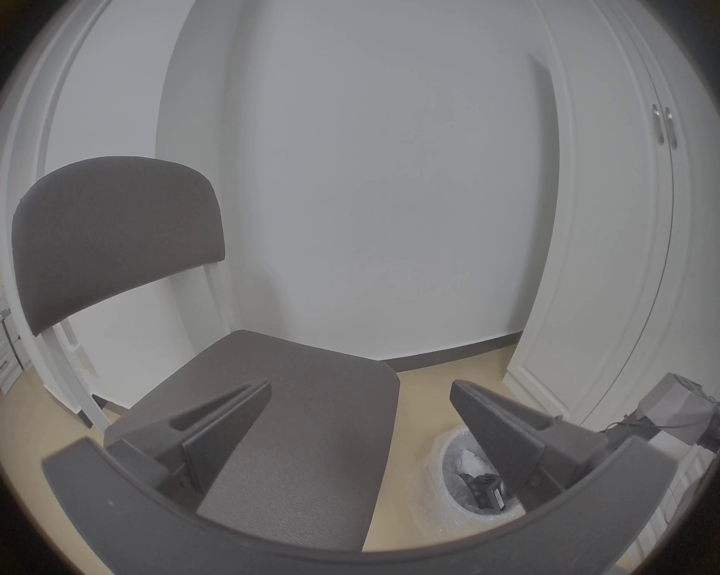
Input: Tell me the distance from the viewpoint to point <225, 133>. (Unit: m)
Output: Approx. 0.412 metres
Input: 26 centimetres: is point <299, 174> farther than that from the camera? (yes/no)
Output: Yes
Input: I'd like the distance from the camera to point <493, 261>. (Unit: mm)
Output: Approx. 734 millimetres
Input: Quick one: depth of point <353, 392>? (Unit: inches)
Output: Approx. 10.7 inches
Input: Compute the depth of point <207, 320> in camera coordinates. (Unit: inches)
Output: Approx. 14.8 inches
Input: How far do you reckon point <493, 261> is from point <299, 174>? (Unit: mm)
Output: Approx. 797 millimetres
